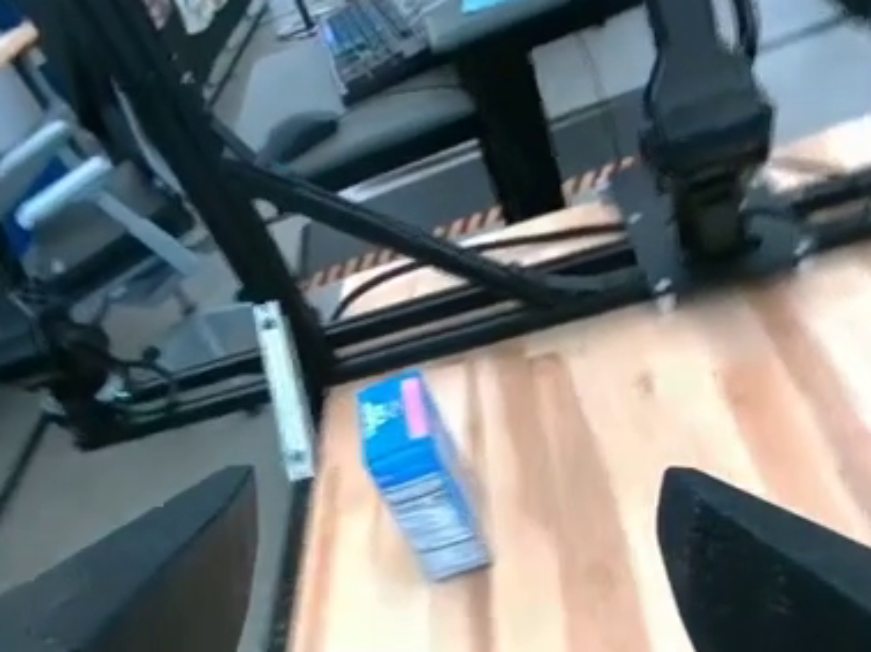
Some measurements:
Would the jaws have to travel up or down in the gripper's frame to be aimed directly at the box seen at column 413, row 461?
Down
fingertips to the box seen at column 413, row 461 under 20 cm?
No
